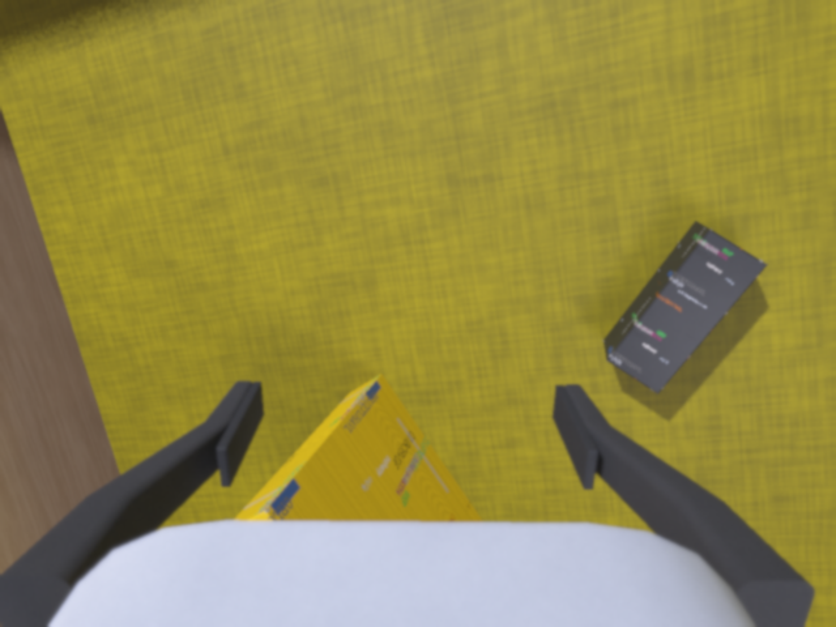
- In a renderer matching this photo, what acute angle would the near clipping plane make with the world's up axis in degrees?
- 69°
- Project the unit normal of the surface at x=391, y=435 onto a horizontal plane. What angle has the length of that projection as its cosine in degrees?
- 0°
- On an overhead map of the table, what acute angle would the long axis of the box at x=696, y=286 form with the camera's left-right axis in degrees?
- 59°
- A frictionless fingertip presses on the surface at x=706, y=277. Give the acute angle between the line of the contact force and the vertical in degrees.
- 0°
